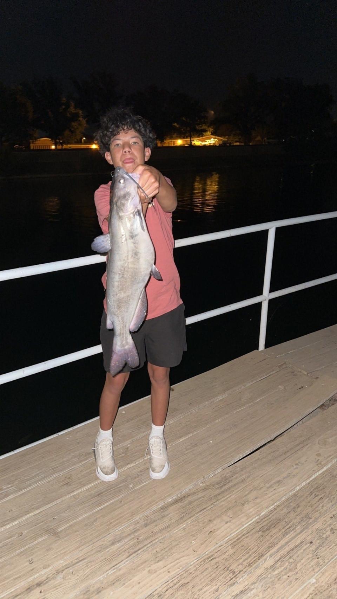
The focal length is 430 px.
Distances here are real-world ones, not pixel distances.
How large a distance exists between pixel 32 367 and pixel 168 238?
1175mm

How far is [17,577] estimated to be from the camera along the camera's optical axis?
1912 millimetres

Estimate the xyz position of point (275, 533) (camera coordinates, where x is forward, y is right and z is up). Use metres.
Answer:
(2.11, 0.53, -1.16)

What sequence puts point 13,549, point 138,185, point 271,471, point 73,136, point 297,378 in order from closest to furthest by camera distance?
1. point 138,185
2. point 13,549
3. point 271,471
4. point 297,378
5. point 73,136

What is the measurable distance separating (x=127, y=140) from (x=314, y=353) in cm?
271

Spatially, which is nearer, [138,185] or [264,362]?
[138,185]

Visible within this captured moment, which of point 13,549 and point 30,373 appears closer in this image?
point 13,549

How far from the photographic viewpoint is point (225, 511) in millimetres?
2242

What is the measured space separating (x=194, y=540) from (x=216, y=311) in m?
1.78

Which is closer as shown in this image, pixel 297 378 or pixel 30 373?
pixel 30 373

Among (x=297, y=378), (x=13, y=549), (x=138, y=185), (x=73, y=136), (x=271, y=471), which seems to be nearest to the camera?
(x=138, y=185)

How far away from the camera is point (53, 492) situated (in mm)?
2375

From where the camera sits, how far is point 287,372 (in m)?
3.60

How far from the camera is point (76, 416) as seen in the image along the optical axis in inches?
287

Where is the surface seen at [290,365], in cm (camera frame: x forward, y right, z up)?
(369, 105, -57)

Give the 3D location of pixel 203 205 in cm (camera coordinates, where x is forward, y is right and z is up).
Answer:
(3244, 263, 711)

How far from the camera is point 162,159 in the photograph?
2270 inches

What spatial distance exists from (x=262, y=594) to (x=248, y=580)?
0.26ft

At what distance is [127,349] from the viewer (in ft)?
7.10

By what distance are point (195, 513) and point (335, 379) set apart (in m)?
1.78

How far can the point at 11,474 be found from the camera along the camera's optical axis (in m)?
2.49

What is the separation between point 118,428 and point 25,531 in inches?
35.4

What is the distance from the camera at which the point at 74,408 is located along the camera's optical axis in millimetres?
7512
